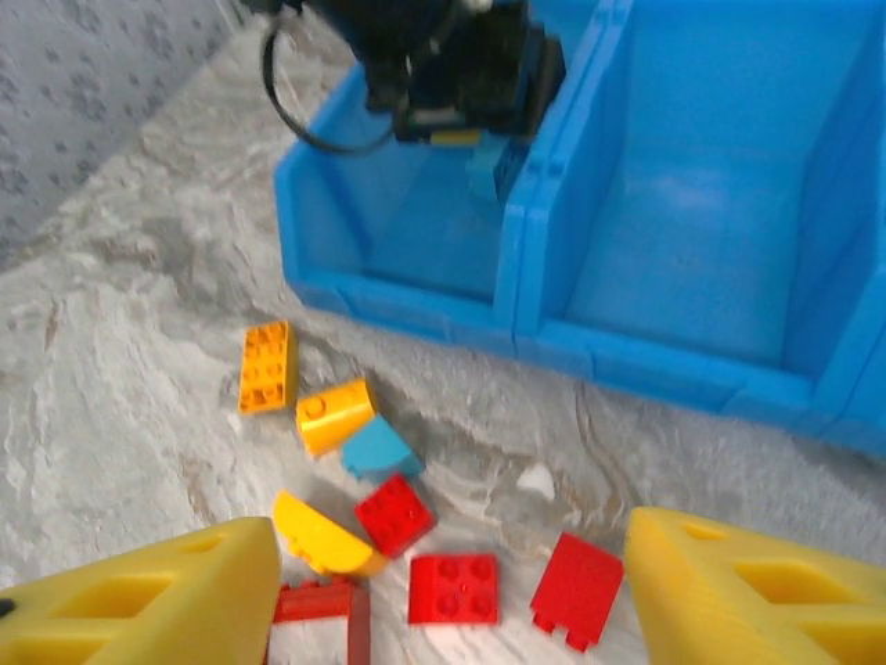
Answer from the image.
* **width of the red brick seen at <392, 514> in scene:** 1.3 in
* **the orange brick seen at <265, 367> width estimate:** 1.4 in
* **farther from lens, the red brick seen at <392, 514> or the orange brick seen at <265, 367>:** the orange brick
